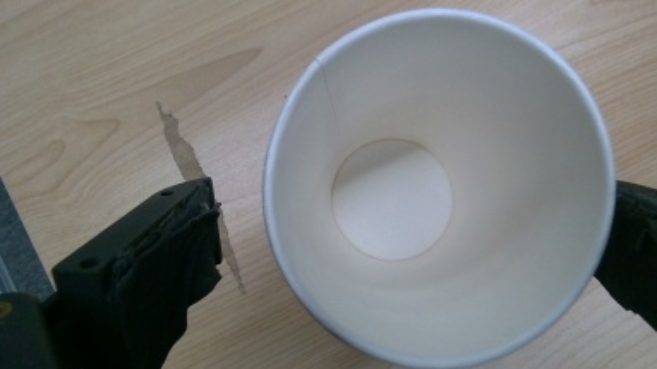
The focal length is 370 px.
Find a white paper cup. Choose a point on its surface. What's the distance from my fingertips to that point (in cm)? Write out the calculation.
Where the fingertips would meet: at (395, 210), depth ≈ 11.4 cm
White paper cup: at (438, 193), depth ≈ 16.8 cm
Ahead = object depth - fingertip depth = 16.8 - 11.4 = 5.4 cm
Right of the fingertips ≈ 2.4 cm
Down from the fingertips ≈ -0.4 cm
Distance = √(ahead² + right² + down²) = √(5.4² + 2.4² + (-0.4)²) = 5.9 cm
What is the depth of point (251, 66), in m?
0.171
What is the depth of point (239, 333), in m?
0.161
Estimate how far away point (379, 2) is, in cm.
17.7
